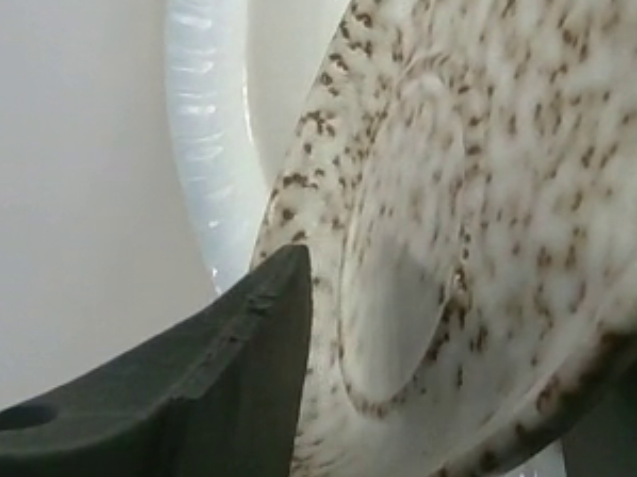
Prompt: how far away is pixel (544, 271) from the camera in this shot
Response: 8.9 cm

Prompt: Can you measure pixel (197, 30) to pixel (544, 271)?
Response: 15.5 cm

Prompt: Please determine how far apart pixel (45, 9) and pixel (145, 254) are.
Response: 7.3 cm

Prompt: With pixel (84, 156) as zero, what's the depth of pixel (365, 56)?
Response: -7.2 cm

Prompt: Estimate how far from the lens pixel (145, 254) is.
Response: 25.1 cm

